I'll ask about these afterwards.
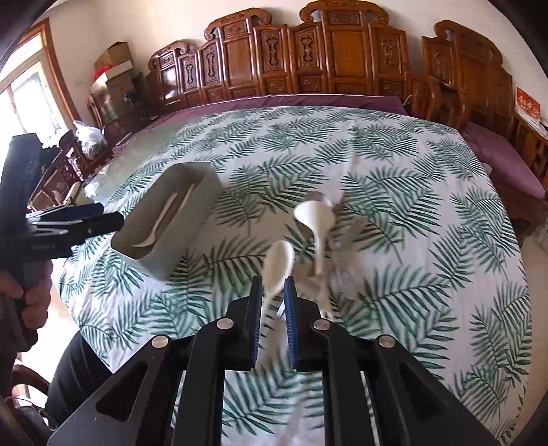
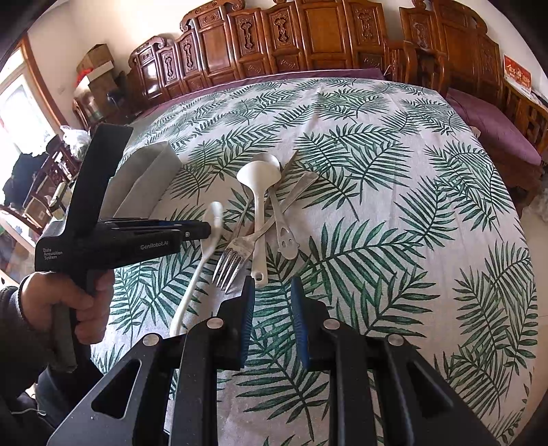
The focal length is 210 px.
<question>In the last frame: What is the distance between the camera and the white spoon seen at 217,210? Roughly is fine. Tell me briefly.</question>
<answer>I'd say 0.23 meters.</answer>
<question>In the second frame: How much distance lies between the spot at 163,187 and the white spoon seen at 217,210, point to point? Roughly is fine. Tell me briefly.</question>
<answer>They're about 0.15 meters apart.</answer>
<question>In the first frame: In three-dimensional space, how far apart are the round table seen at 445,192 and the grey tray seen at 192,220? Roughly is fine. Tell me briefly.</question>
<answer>About 0.43 meters, straight-line.</answer>
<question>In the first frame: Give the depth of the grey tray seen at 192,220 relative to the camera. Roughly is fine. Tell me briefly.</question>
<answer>0.30 meters.</answer>
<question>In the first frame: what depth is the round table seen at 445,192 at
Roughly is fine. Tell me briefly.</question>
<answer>I'd estimate 0.28 meters.</answer>
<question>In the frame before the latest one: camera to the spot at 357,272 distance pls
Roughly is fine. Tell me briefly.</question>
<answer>About 0.23 meters.</answer>
